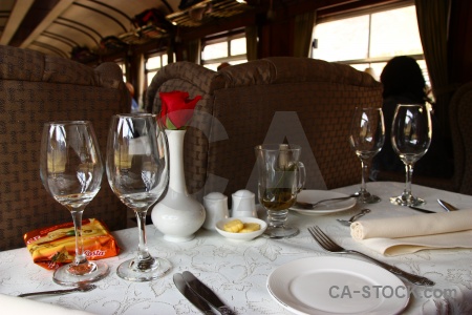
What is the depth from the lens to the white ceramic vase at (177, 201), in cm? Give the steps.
Edge pixels: (178, 129), (177, 242)
Actual size across the line of sight ≈ 22.3 cm
Size in the image = √((178 - 177)² + (242 - 129)²) = 113 px
Focal length ≈ 380 px
Distance = focal length × actual size / size in the image = 380 × 22.3 / 113 = 75.0 cm
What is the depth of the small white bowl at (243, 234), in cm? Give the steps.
Edge pixels: (215, 227), (266, 229)
Actual size across the line of sight ≈ 10.1 cm
Size in the image = √((266 - 215)² + (229 - 227)²) = 51 px
Distance = focal length × actual size / size in the image = 380 × 10.1 / 51 = 75.3 cm
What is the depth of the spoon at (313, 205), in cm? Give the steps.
Edge pixels: (295, 205), (359, 196)
Actual size across the line of sight ≈ 16.7 cm
Size in the image = √((359 - 295)² + (205 - 196)²) = 65 px
Distance = focal length × actual size / size in the image = 380 × 16.7 / 65 = 97.6 cm
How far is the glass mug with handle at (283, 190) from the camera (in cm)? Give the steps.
Edge pixels: (279, 143), (286, 237)
Actual size across the line of sight ≈ 19.9 cm
Size in the image = √((286 - 279)² + (237 - 143)²) = 94 px
Distance = focal length × actual size / size in the image = 380 × 19.9 / 94 = 80.4 cm
